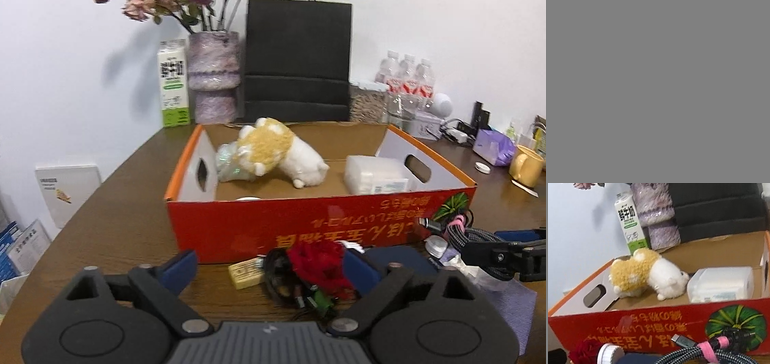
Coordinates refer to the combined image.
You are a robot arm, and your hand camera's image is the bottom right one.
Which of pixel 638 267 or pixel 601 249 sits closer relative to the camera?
pixel 638 267

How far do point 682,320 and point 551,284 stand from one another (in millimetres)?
1454

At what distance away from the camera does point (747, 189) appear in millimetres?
511

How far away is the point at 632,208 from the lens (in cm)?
74.4

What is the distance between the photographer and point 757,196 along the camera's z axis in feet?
1.648

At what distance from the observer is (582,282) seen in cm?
40.9

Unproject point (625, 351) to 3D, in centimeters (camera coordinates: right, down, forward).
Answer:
(-4.6, 9.8, 27.1)

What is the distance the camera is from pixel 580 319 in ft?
0.901

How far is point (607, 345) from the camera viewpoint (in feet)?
0.799

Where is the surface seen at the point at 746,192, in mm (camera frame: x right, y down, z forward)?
(213, -220, 516)

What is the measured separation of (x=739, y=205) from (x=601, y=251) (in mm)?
701

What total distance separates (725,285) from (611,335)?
16.1 centimetres

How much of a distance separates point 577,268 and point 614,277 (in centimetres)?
91.5

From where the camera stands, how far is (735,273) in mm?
300

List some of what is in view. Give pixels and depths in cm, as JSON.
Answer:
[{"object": "white plastic case", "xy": [721, 284], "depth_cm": 28.9}, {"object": "orange cardboard box", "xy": [656, 329], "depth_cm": 22.9}, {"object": "plush toy", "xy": [647, 276], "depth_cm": 39.0}]

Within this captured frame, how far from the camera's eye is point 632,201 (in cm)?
73.5

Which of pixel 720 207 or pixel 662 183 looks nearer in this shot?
pixel 720 207

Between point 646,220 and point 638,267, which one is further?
point 646,220
